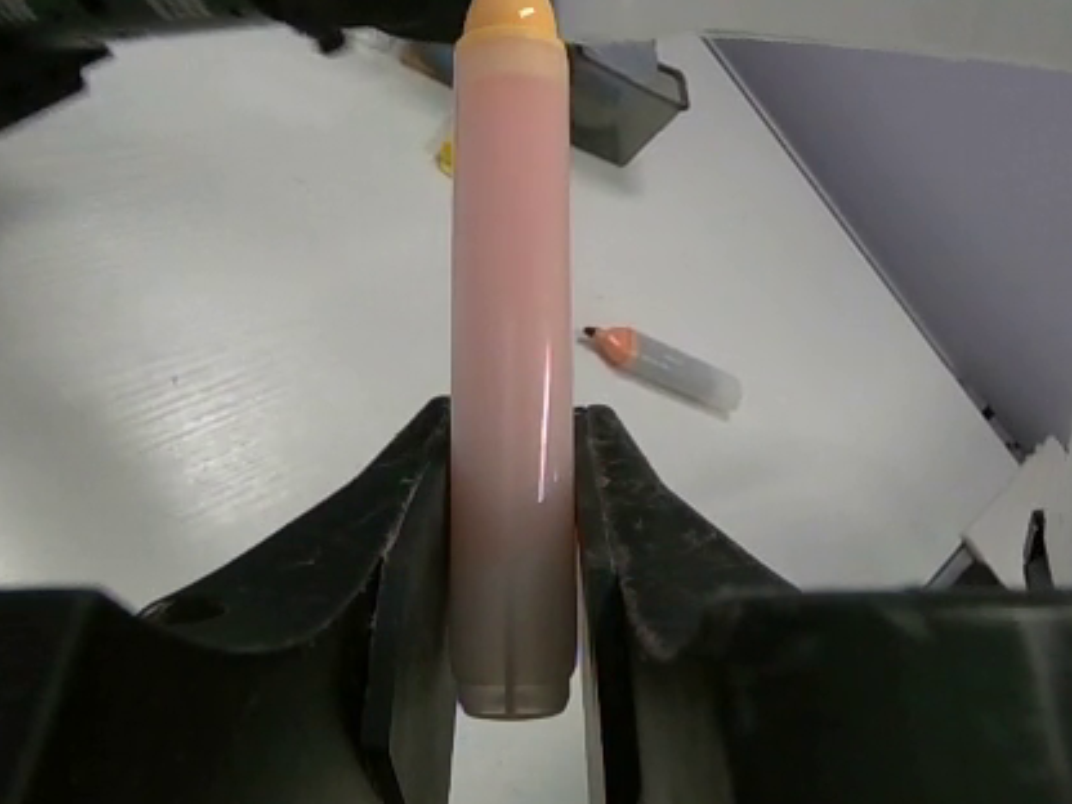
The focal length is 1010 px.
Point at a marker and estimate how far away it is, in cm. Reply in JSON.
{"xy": [511, 194], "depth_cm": 11.5}
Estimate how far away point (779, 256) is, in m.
0.695
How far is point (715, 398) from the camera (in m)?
0.567
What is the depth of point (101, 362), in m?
0.379
